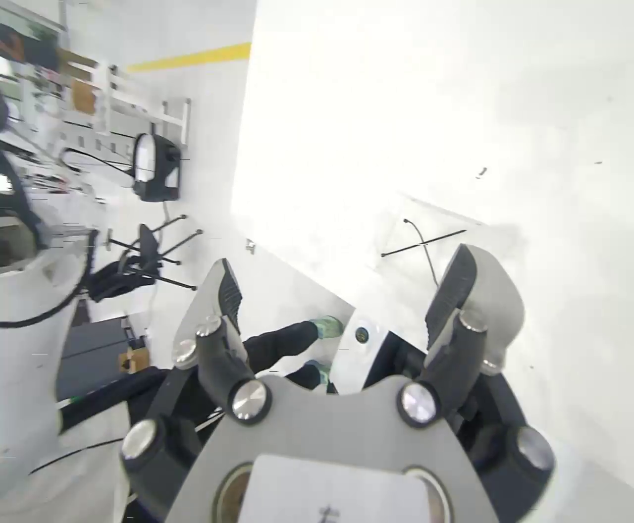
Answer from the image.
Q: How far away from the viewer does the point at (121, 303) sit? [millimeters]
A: 4050
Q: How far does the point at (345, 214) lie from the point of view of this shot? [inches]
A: 12.6
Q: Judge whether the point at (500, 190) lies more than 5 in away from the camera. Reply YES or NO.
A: YES
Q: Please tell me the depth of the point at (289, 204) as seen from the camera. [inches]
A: 15.5
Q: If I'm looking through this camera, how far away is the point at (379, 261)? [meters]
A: 0.289
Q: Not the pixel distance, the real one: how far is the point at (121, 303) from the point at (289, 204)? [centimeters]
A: 544.0
